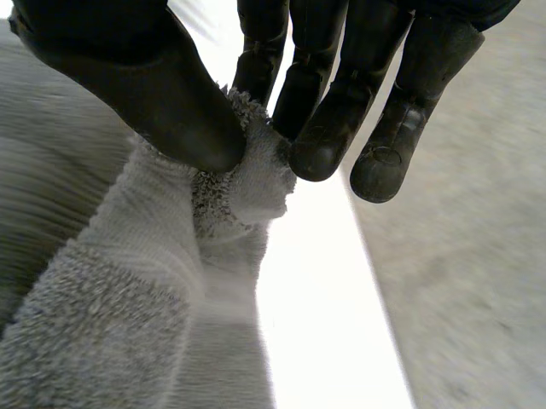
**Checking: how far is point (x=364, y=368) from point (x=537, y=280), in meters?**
about 0.286 meters

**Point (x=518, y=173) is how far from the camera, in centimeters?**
about 52.7 centimeters

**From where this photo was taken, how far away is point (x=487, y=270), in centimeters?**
about 52.3 centimeters

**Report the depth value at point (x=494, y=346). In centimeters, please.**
about 49.7 centimeters

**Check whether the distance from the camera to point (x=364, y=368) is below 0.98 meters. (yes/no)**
yes

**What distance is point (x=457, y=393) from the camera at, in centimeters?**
about 51.0 centimeters

